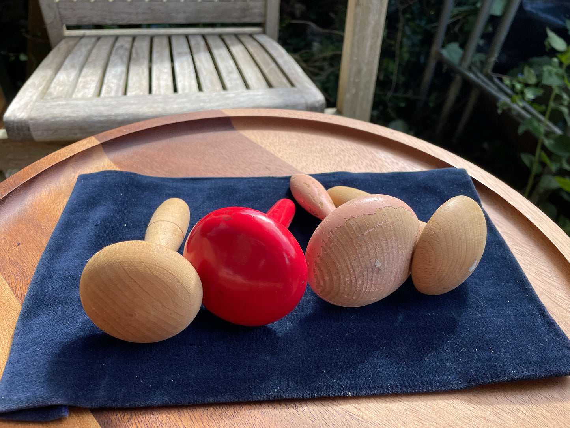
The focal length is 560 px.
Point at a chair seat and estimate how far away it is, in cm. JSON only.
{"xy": [154, 82], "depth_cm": 78.0}
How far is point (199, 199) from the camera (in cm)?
48.1
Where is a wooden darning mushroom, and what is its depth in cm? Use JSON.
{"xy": [441, 242], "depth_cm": 36.7}
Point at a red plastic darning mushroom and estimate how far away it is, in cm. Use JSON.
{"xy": [248, 263], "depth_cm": 34.2}
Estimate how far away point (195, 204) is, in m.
0.475
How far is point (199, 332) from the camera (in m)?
0.363
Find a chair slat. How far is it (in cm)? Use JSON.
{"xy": [146, 107], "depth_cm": 70.5}
